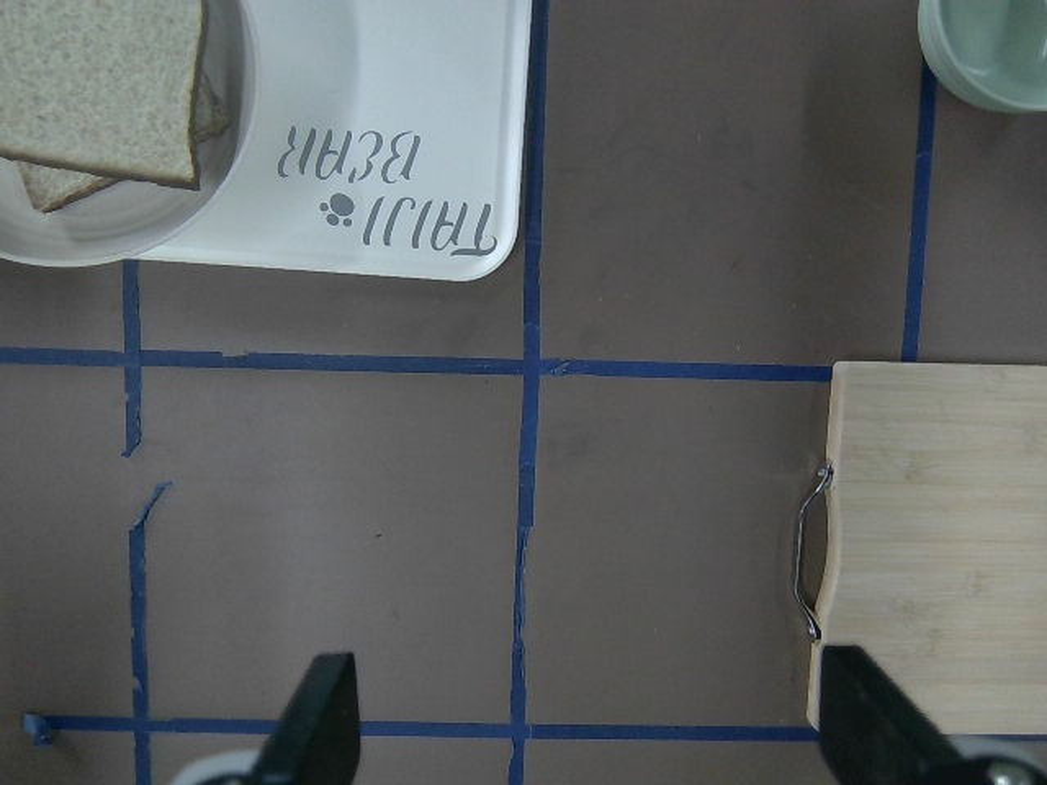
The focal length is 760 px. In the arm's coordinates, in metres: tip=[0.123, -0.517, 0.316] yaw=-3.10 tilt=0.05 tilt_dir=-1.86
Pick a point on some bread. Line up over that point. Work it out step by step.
Bread: at (95, 72)
Where the gripper would land: (540, 459)
Offset right in the image ~ -0.215 m
Offset up in the image ~ 0.205 m
Image right, in the arm's axes = (cos(yaw), sin(yaw)) = (cos(-3.10), sin(-3.10)) = (-0.999, -0.042)
Image up, in the arm's axes = (-sin(yaw), cos(yaw)) = (0.042, -0.999)
Move = offset right * image right + offset up * image up = -0.215 * (-0.999, -0.042) + 0.205 * (0.042, -0.999) = (0.223, -0.196) m
New position = tip + move = (0.123, -0.517) + (0.223, -0.196) = (0.346, -0.713) m
Length of the move = sqrt(0.223**2 + (-0.196)**2) = 0.297 m
Already lined up (within 0.02 m)? 0.297 >= 0.02, so no
